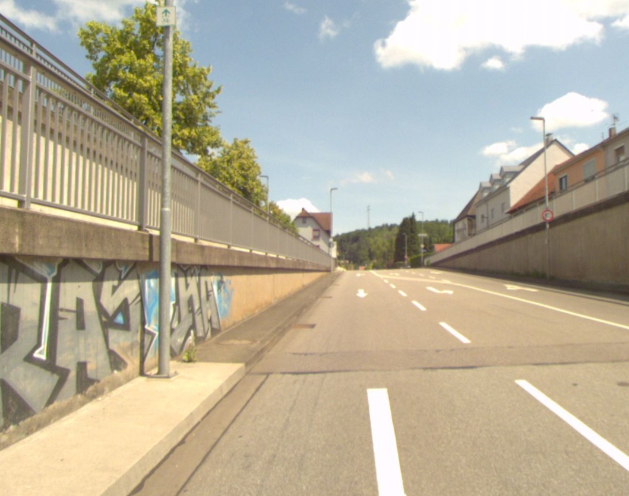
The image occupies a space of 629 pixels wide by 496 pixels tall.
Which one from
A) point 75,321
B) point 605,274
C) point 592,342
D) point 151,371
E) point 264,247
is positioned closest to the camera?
point 75,321

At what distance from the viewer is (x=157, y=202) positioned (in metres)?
6.72

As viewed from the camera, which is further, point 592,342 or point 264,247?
point 264,247

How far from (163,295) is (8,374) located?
2.38m

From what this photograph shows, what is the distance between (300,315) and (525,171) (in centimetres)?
4815

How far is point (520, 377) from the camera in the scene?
709cm

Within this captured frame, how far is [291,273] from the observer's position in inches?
860

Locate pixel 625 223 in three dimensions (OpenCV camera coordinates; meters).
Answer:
(11.58, -0.88, 19.23)

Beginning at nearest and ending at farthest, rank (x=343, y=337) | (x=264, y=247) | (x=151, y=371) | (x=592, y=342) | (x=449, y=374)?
(x=151, y=371)
(x=449, y=374)
(x=592, y=342)
(x=343, y=337)
(x=264, y=247)

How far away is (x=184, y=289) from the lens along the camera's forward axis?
27.6 feet

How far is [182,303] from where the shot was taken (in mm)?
8283

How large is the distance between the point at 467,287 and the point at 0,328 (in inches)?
923

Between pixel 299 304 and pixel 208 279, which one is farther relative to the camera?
pixel 299 304

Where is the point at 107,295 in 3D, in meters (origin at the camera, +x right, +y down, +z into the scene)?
(-2.16, 0.51, 5.88)

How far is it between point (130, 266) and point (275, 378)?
2732 mm

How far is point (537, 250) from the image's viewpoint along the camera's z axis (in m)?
29.2

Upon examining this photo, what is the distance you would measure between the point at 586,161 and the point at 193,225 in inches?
1486

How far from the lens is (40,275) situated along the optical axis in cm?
453

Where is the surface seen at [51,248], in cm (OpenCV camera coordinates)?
(-217, 2, 470)

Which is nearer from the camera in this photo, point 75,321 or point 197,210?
point 75,321

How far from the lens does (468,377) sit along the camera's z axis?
7334 mm

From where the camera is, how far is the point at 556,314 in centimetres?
1382

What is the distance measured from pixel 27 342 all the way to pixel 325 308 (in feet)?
46.5
